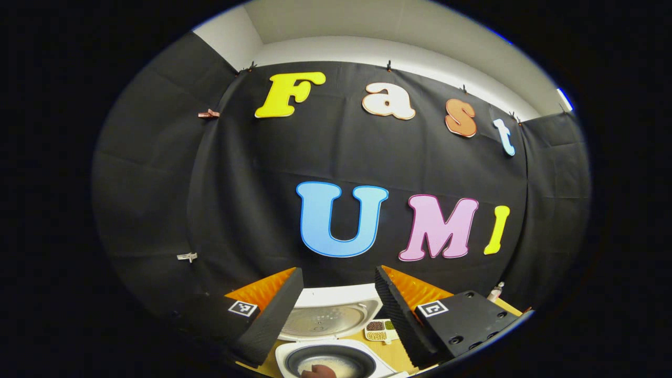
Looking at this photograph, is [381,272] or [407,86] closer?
[381,272]

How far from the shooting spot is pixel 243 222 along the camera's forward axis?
1.911 ft

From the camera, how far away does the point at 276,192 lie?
59.5 centimetres

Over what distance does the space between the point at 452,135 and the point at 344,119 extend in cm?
49.4

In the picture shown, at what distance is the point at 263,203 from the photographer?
59.2 cm

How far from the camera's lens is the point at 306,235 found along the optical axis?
1.920 feet

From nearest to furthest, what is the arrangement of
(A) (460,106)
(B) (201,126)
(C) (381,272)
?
1. (C) (381,272)
2. (B) (201,126)
3. (A) (460,106)

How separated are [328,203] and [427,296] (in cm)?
52.7

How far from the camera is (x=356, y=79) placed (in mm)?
628

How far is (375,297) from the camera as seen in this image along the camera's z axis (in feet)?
0.713

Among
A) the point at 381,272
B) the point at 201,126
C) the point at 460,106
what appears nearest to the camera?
the point at 381,272

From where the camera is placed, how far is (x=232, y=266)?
0.569m

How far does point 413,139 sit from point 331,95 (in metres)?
0.409

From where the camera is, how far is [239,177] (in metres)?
0.591

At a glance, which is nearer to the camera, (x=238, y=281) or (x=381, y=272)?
(x=381, y=272)

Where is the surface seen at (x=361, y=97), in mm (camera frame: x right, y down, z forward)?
(105, -471, 622)

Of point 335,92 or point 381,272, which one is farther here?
point 335,92

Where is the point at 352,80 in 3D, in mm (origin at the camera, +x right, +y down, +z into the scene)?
(72, -604, 627)

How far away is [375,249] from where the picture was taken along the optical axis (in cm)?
57.5

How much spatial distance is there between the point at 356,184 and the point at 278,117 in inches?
17.68

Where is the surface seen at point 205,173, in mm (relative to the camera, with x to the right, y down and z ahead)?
(-583, -93, 570)

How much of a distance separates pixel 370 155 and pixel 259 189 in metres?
0.447

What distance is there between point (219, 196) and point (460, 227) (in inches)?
40.62
